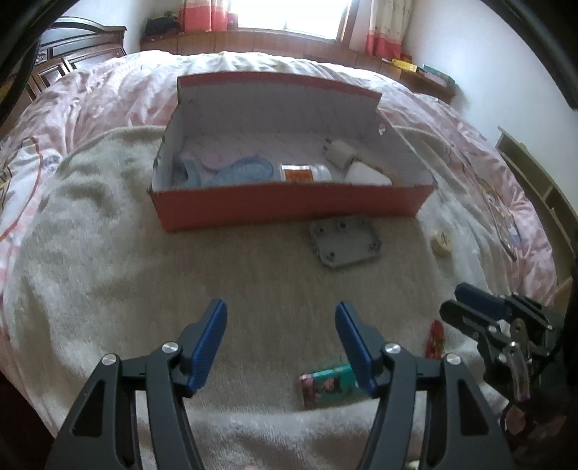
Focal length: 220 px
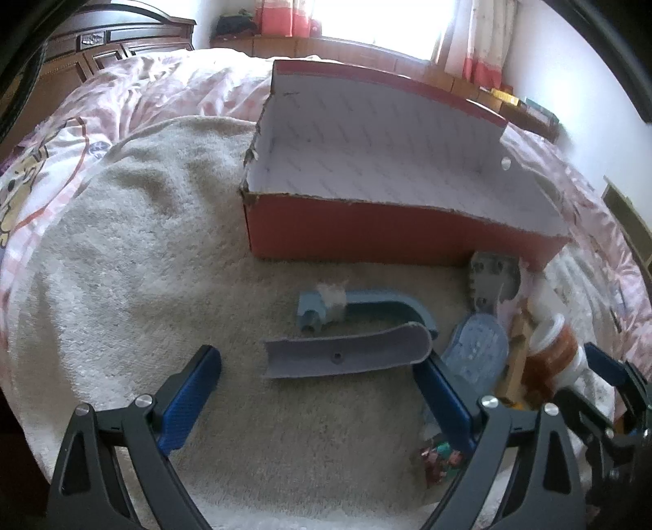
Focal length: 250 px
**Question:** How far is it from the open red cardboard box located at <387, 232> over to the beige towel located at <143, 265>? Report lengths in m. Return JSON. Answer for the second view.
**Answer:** {"answer_m": 0.152}

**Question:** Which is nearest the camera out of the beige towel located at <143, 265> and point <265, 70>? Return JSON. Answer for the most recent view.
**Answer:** {"answer": "beige towel located at <143, 265>"}

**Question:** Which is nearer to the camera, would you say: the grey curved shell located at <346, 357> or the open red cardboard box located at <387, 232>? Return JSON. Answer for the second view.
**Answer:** {"answer": "grey curved shell"}

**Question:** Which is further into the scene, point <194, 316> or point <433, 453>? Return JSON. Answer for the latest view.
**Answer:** {"answer": "point <194, 316>"}

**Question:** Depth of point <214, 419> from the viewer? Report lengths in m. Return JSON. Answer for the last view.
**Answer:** {"answer_m": 0.096}

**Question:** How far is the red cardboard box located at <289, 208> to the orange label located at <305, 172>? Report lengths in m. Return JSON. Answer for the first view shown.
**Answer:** {"answer_m": 0.032}

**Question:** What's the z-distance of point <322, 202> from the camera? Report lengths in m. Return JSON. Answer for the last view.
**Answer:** {"answer_m": 0.117}

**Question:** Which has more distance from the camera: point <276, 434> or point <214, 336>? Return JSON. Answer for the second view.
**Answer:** {"answer": "point <214, 336>"}

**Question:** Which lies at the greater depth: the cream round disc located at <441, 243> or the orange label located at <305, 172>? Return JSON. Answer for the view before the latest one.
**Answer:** {"answer": "cream round disc"}

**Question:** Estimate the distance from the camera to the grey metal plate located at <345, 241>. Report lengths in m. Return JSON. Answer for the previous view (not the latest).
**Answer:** {"answer_m": 0.186}

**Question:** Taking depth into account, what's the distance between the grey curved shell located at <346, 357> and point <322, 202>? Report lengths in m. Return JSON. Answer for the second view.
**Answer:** {"answer_m": 0.074}

